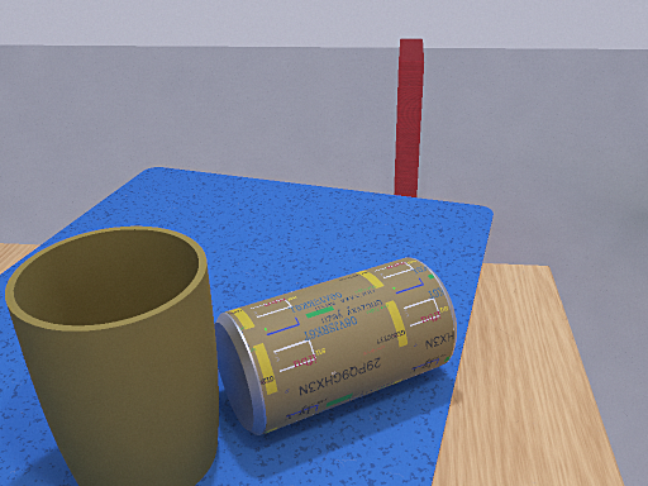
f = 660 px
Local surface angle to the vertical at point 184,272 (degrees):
0
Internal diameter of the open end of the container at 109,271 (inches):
3.1
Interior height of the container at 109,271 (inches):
4.2
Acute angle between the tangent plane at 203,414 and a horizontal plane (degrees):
86
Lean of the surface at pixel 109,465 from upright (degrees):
4
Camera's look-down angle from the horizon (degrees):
30
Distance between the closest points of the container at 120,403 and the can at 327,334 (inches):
0.3
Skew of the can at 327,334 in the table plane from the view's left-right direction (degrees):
27
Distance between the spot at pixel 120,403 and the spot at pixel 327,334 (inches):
4.2
